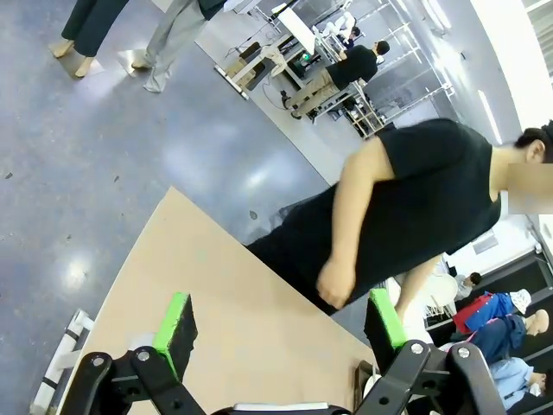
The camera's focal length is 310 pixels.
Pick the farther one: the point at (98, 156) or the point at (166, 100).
Of the point at (98, 156) and the point at (166, 100), the one farther from the camera is the point at (166, 100).
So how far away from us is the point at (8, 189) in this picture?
The camera is separated from the point at (8, 189) by 0.98 meters.
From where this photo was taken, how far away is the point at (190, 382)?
From where the picture was taken, the point at (190, 382) is about 0.45 meters away.
